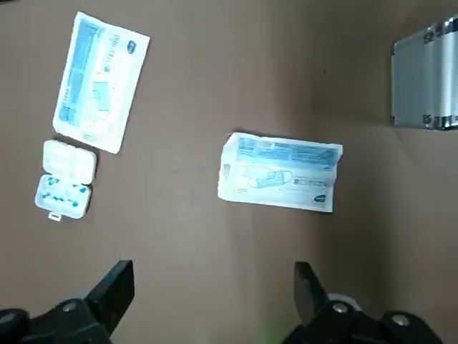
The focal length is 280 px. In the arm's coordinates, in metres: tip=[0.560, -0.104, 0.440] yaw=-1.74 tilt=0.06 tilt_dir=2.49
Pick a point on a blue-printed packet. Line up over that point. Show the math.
Blue-printed packet: at (270, 171)
Spot straight below the gripper: (235, 163)
Offset right in the image ≈ 0.072 m
Offset up in the image ≈ -0.017 m
Image right, in the arm's axes = (cos(yaw), sin(yaw)) = (cos(-1.74), sin(-1.74)) = (-0.168, -0.986)
Image up, in the arm's axes = (-sin(yaw), cos(yaw)) = (0.986, -0.168)
Move = offset right × image right + offset up × image up = 0.072 × (-0.168, -0.986) + (-0.017) × (0.986, -0.168) = (-0.029, -0.068) m
Goal = tip + move = (0.560, -0.104) + (-0.029, -0.068) = (0.531, -0.172) m
Distance to move = √((-0.029)² + (-0.068)²) = 0.074 m
Lined up before the move (within 0.02 m)? 0.074 ≥ 0.02, so no
